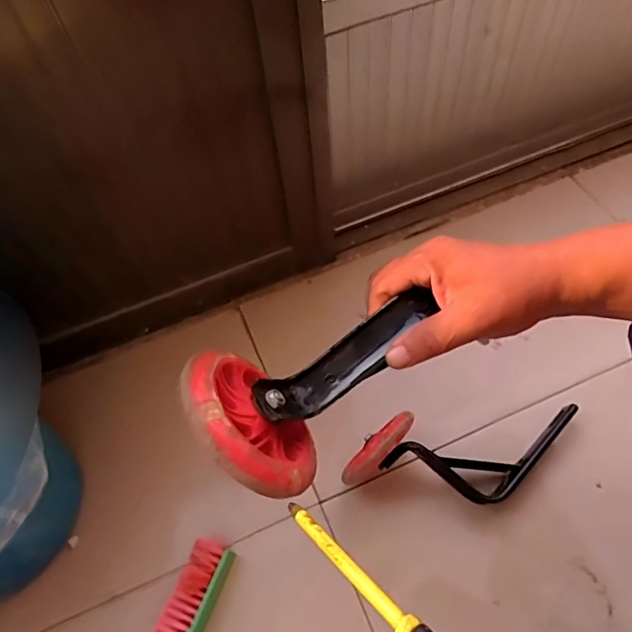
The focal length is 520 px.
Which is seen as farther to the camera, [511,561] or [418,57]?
[418,57]

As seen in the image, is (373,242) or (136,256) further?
(373,242)

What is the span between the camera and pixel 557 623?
543 millimetres

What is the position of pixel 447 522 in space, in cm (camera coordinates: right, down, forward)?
(15.3, 23.9, 59.9)

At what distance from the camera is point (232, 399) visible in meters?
0.324

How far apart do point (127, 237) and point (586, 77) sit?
31.23 inches

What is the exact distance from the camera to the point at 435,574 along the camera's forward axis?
574mm

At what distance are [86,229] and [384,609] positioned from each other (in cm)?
60.6

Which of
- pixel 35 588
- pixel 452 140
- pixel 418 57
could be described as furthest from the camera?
pixel 452 140

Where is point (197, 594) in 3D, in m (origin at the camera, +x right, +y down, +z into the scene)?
(-0.128, 0.301, 0.559)

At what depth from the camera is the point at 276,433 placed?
329 millimetres

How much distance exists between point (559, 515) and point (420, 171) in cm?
63.4

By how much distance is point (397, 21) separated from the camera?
62.0cm

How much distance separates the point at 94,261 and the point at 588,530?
0.690 m

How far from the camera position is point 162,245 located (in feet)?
2.269

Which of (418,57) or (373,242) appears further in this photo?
(373,242)

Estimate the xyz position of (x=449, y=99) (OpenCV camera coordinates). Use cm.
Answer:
(21.6, -35.1, 84.0)

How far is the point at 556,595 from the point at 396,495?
19.3 cm

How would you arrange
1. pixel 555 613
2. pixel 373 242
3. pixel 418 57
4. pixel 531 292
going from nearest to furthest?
pixel 531 292 < pixel 555 613 < pixel 418 57 < pixel 373 242

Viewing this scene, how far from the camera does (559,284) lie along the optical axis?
31.8 centimetres

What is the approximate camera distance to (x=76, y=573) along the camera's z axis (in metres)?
0.616

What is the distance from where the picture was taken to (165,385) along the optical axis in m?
0.779

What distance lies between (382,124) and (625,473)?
592mm
